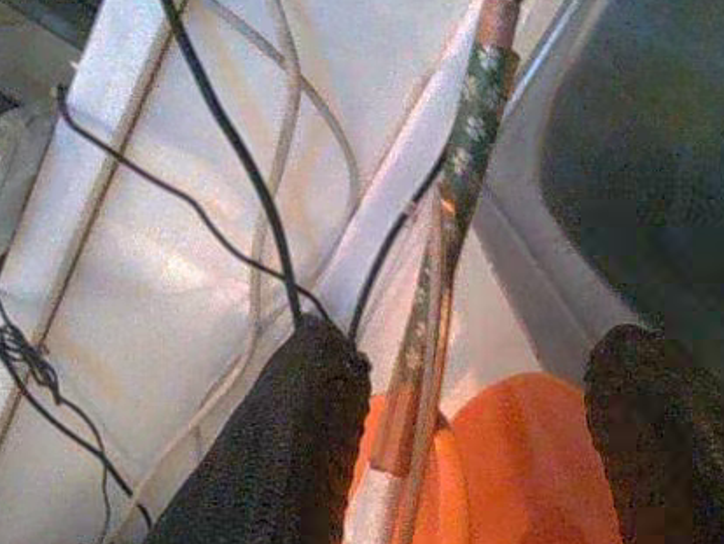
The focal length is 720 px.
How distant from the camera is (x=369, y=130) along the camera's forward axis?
0.506m

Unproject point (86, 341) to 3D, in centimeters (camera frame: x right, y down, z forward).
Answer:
(-21.3, 5.6, 56.3)

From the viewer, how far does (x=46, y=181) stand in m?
0.495

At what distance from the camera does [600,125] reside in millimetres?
376

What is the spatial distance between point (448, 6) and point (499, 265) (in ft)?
0.730

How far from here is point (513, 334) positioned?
0.934 ft

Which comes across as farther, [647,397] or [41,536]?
[41,536]

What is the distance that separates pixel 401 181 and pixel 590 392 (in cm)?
41.1

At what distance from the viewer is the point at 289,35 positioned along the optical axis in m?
0.428

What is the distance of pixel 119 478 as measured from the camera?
23.87 inches

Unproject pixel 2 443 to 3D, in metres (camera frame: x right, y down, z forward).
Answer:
(-0.299, 0.144, 0.604)

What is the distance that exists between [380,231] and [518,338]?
0.248 meters

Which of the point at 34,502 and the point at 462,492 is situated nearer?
the point at 462,492

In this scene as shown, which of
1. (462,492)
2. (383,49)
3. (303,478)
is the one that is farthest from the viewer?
(383,49)

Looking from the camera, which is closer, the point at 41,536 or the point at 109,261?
the point at 109,261

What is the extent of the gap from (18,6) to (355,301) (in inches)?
12.30

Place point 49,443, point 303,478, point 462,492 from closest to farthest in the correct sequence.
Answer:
point 303,478 < point 462,492 < point 49,443

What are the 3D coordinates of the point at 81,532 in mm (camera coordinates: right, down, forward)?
(-252, 235, 641)

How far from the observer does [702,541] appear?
0.219ft

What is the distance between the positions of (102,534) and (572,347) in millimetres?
549

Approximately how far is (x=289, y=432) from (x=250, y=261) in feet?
1.486

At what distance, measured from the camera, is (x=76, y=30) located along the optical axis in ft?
1.702

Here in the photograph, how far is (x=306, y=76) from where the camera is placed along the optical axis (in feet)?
1.587
